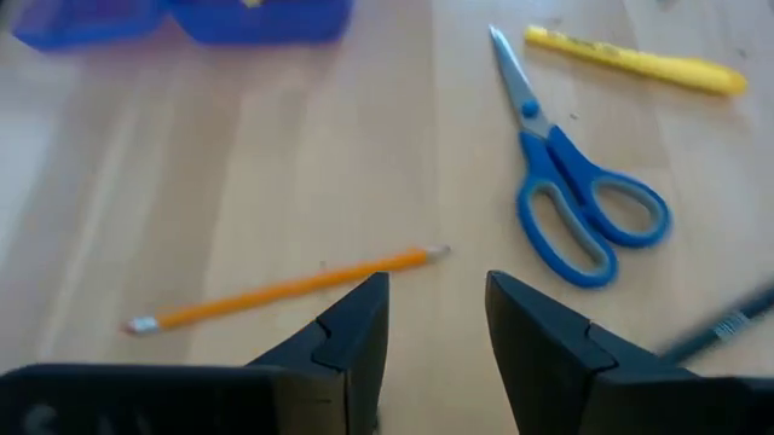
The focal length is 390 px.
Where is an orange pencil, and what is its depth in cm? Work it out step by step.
Pixel: (284, 288)
Opposite edges: (127, 330), (448, 249)
Size in the image = sqrt((448 - 127)**2 + (330 - 249)**2) = 331 px
Physical size ~ 19.0 cm
Depth = focal length * physical size / size in the image = 390 * 19.0 / 331 = 22.4 cm
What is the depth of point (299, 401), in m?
0.041
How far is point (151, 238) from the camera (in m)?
0.245
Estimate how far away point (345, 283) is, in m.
0.222
